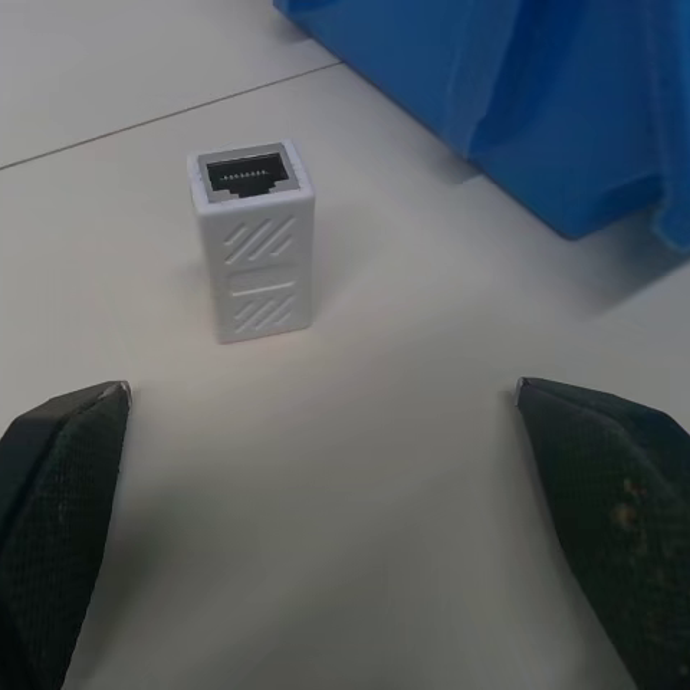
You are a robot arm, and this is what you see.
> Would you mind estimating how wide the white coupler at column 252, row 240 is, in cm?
Best guess: 1.9cm.
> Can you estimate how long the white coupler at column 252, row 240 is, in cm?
Best guess, 3.6cm.
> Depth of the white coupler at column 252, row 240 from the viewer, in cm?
About 9.7cm from the camera.
